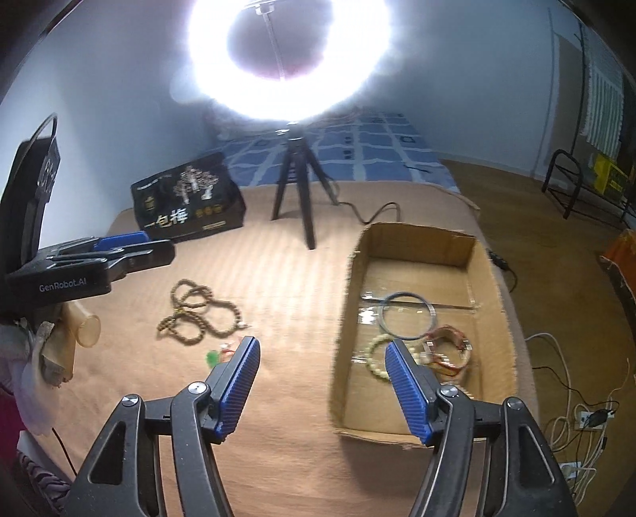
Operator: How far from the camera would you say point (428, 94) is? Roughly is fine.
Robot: 112 cm
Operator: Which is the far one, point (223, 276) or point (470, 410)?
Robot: point (223, 276)
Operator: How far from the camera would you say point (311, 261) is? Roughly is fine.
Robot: 38 cm
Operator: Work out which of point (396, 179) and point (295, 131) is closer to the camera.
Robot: point (295, 131)
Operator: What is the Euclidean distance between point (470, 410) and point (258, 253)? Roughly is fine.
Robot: 39 cm
